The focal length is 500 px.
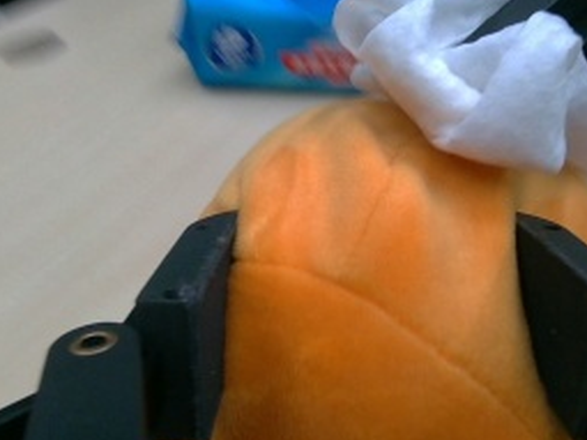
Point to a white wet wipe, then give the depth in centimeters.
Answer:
[500,81], 8.1 centimeters

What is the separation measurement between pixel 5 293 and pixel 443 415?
21.6 centimetres

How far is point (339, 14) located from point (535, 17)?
0.118 ft

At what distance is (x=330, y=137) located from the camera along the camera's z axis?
94mm

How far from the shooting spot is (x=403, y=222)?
0.089 metres

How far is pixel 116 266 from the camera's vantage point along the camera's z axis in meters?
0.233

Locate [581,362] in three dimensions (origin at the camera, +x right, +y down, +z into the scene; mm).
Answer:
(41, 20, 68)

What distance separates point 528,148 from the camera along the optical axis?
0.276 ft

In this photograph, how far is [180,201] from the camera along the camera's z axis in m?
0.260

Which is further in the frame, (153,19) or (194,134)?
(153,19)

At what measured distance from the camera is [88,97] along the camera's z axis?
0.346 m

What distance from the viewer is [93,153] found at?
30.0 centimetres

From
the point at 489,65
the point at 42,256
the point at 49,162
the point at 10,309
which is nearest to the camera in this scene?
the point at 489,65

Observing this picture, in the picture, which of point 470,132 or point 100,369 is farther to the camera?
point 470,132

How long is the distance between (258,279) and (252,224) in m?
0.011

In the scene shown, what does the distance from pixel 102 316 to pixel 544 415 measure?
18.2 cm

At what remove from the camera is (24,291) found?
0.228 meters

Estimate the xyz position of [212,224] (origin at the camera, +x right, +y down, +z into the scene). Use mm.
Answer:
(-14, 1, 92)
